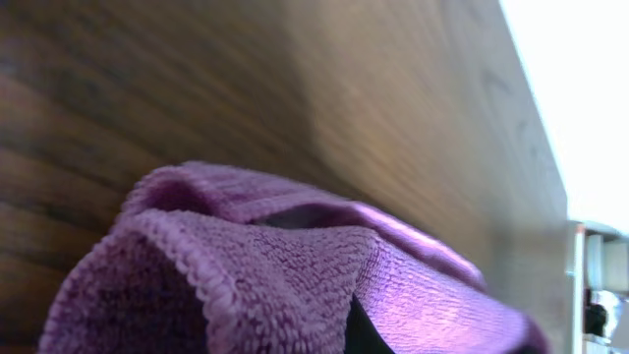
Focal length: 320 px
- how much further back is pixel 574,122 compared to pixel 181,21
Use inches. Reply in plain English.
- From the viewpoint, pixel 574,122 is farther than pixel 181,21 by approximately 17.3 in.
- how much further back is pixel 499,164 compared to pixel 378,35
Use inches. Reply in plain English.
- From the viewpoint, pixel 499,164 is farther than pixel 378,35 by approximately 6.6 in.
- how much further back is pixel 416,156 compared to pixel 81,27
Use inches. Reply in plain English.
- From the viewpoint, pixel 416,156 is farther than pixel 81,27 by approximately 4.7 in.
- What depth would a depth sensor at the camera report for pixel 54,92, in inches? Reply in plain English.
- The camera sees pixel 54,92 at a depth of 2.7 in.
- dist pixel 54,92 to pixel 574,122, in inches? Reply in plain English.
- Straight-line distance, pixel 54,92 to pixel 574,122: 26.5 in.
